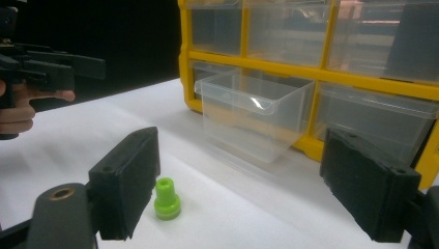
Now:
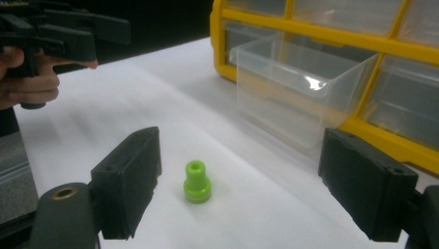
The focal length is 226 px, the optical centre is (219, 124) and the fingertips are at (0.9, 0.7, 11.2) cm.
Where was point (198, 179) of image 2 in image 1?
[167, 194]
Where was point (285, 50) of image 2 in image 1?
[244, 82]
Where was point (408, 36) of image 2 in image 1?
[335, 67]
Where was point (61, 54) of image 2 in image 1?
[43, 84]
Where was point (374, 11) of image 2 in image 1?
[307, 49]
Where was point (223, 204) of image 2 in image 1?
[192, 220]
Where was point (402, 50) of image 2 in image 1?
[331, 77]
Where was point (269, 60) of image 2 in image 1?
[229, 89]
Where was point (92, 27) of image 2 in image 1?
[71, 65]
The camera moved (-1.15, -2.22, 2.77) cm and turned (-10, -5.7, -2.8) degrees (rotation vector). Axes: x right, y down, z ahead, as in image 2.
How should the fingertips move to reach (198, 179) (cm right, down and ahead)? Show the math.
In image 1: (167, 194)
Lens distortion: small
Without the rotation = (167, 194) rotated by (10, 5.7, 2.8) degrees = (189, 150)
Disparity in y = 150 - 179 = -29 px
Pixels from centre = 150 - 124 = 26 px
Depth = (focal length × move down - pixels from centre × move ahead) / disparity = (226 × (-2.22) - 26 × 2.77) / (-29) = (-501.72 - 72.02) / (-29) = -573.74 / (-29) = 19.8 cm
Right of the camera = (x - centre x) × depth / focal length = (198 - 219) × 19.8 / 226 = -1.8 cm
Down from the camera = (y - centre y) × depth / focal length = (179 - 124) × 19.8 / 226 = 4.8 cm
Offset = (right, down, depth) - fingertips = (-1.8, 4.8, 19.8) - (0.9, 0.7, 11.2) = (-2.7, 4.1, 8.6) cm
If I closed now, would that point be between the fingertips? no
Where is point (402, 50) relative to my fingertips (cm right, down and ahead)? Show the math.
In image 1: (331, 77)
Lens distortion: small
Without the rotation = (331, 77) rotated by (10, 5.7, 2.8) degrees = (371, 37)
Disparity in x = 371 - 402 = -31 px
Pixels from centre = 371 - 219 = 152 px
Depth = (focal length × move right - pixels from centre × move ahead) / disparity = (226 × (-1.15) - 152 × 2.77) / (-31) = (-259.9 - 421.04) / (-31) = -680.94 / (-31) = 22.0 cm
Right of the camera ≈ 18.0 cm
Down from the camera ≈ -7.3 cm
Offset = (right, down, depth) - fingertips = (18.0, -7.3, 22.0) - (0.9, 0.7, 11.2) = (17.1, -8.0, 10.8) cm
If I closed now, would that point be between the fingertips? no
